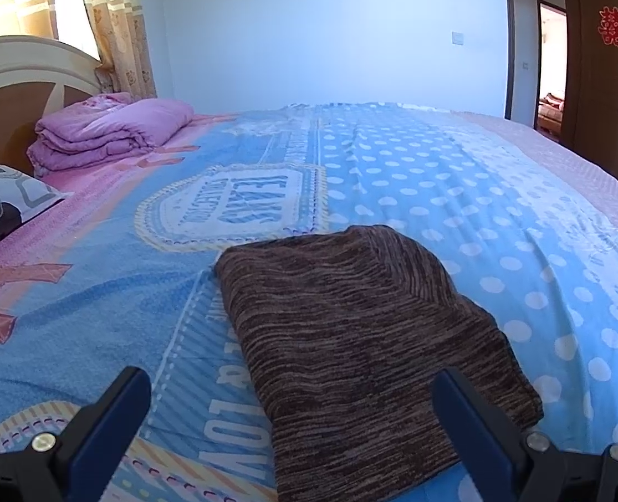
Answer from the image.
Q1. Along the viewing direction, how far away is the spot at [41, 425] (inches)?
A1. about 7.2in

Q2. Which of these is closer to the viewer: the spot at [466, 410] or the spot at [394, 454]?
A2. the spot at [466, 410]

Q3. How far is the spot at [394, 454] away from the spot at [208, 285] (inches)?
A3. about 9.9in

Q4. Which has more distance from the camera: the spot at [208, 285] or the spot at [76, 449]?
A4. the spot at [208, 285]

